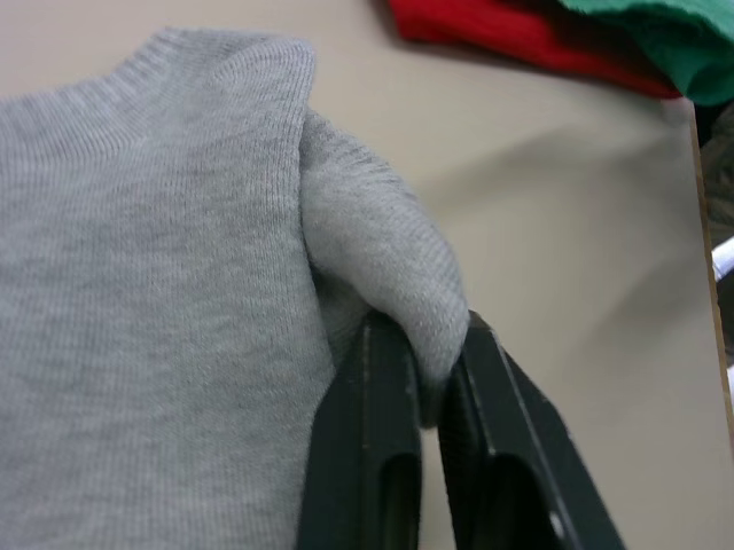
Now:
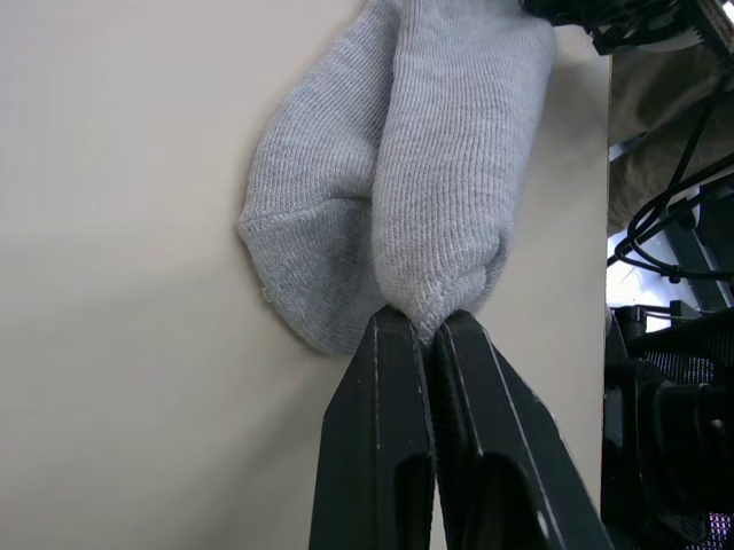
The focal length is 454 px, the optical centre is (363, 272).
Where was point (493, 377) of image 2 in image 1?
on the gripper
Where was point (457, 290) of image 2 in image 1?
moved
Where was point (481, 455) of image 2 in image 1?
on the gripper
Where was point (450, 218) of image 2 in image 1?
moved
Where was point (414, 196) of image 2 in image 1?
moved
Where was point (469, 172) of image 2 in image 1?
moved
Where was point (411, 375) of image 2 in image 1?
on the gripper
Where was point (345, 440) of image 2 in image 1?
on the gripper
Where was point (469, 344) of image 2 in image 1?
on the gripper
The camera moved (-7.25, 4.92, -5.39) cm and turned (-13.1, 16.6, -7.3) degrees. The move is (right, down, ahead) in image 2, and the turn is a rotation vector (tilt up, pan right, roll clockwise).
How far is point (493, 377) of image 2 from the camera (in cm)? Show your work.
Match in image 1: it moves with the camera, so can't triangulate
Estimated depth ≈ 6.8 cm
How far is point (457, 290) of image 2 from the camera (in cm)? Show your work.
Match in image 1: it moved, so can't triangulate
Estimated depth ≈ 8.0 cm
